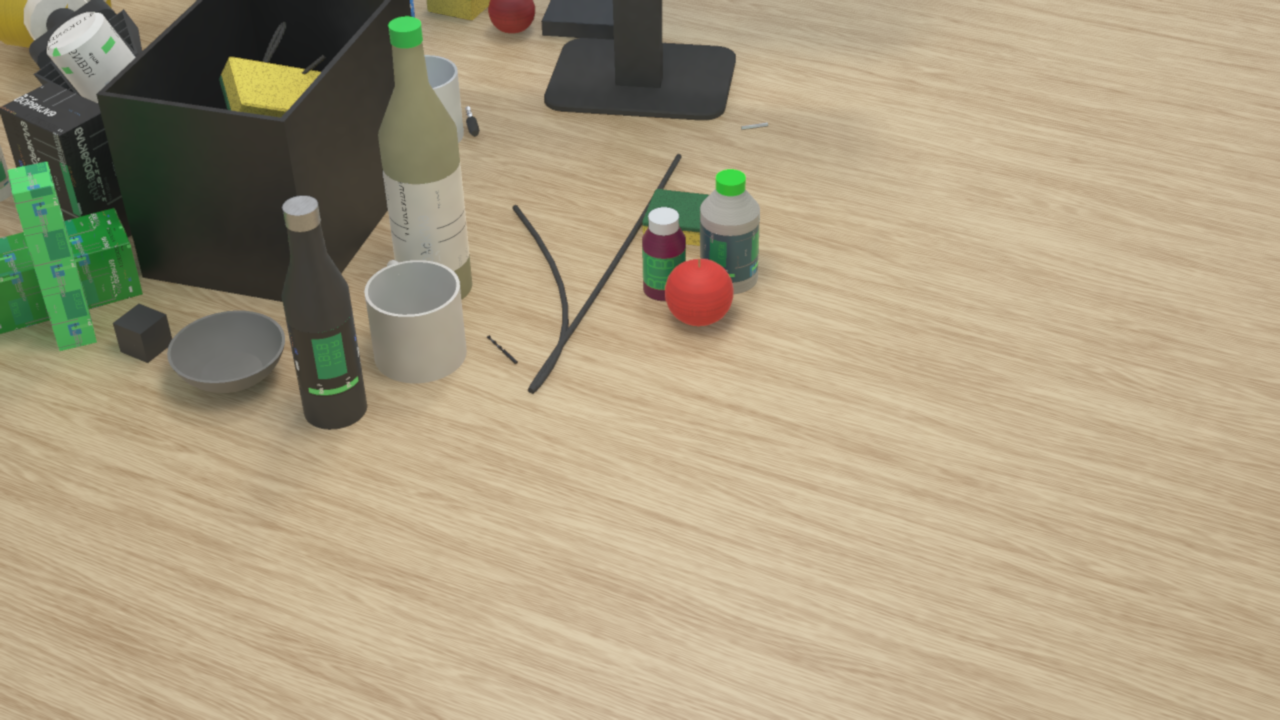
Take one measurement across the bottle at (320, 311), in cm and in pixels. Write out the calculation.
Actual size ≈ 5.9 cm
Edges: (285, 318), (351, 306)
Size in the image = √((351 - 285)² + (318 - 306)²) = 67 px
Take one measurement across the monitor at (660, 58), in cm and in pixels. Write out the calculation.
Actual size ≈ 21.9 cm
Edges: (560, 52), (734, 63)
Size in the image = √((734 - 560)² + (63 - 52)²) = 174 px
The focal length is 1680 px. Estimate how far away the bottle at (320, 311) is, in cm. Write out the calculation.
Depth = focal length · actual size / size in the image = 1680 · 5.9 / 67 = 147.9 cm
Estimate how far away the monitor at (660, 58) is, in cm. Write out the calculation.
Depth = focal length · actual size / size in the image = 1680 · 21.9 / 174 = 211.4 cm
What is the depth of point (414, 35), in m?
1.551
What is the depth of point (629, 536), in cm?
145.7
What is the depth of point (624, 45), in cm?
200.5
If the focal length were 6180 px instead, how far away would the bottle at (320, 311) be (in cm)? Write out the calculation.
Depth = focal length · actual size / size in the image = 6180 · 5.9 / 67 = 544.2 cm
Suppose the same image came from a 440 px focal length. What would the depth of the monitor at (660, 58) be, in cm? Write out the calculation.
Depth = focal length · actual size / size in the image = 440 · 21.9 / 174 = 55.4 cm
